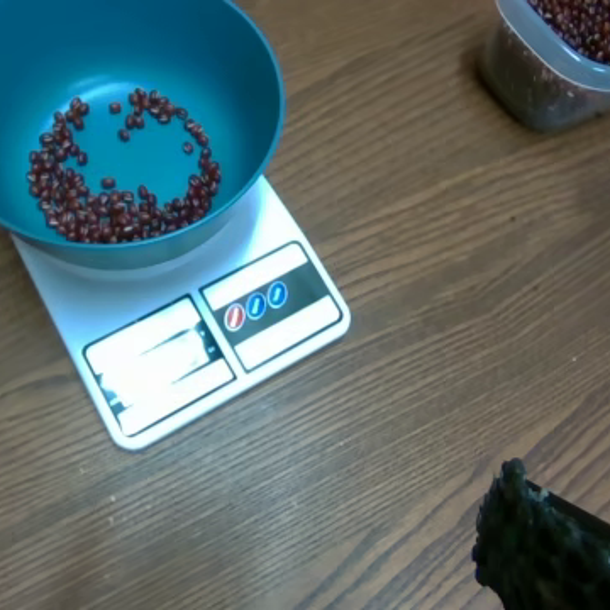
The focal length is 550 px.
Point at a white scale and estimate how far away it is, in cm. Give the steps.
Location: (182, 329)
Edge pixels: (68, 349), (298, 230)
Span in pixels = √((298 − 68)² + (349 − 230)²) = 259 px
Real span ≈ 15.0 cm
Depth = focal length × real span / span in pixels = 550 × 15.0 / 259 = 31.9 cm
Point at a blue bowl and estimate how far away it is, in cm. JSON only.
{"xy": [43, 51], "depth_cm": 30.8}
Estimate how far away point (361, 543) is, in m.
0.293
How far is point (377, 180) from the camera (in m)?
0.375
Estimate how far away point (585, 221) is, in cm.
37.3
